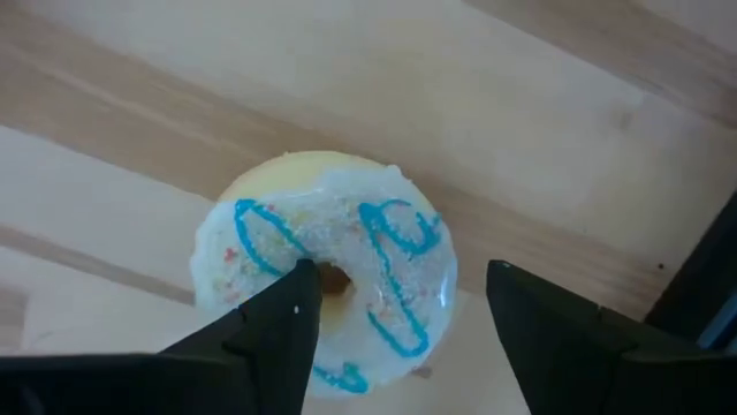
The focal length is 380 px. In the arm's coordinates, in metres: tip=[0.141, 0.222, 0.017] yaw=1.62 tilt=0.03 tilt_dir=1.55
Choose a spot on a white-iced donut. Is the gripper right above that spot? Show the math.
White-iced donut: at (328, 271)
Going straight down, the gripper lands at: (405, 274)
Gap right in the picture ≈ -0.023 m
Gap up in the picture ≈ 0.000 m
Picture right, in the arm's axes = (cos(yaw), sin(yaw)) = (cos(1.62), sin(1.62)) = (-0.049, 0.999)
Picture up, in the arm's axes = (-sin(yaw), cos(yaw)) = (-0.999, -0.049)
Move = gap right × picture right + gap up × picture up = -0.023 × (-0.049, 0.999) + 0.000 × (-0.999, -0.049) = (0.001, -0.023) m
Target = tip + move = (0.141, 0.222) + (0.001, -0.023) = (0.142, 0.199) m
Distance to move = √(0.001² + (-0.023)²) = 0.023 m
Lined up (within 0.02 m)? 0.023 ≥ 0.02, so no
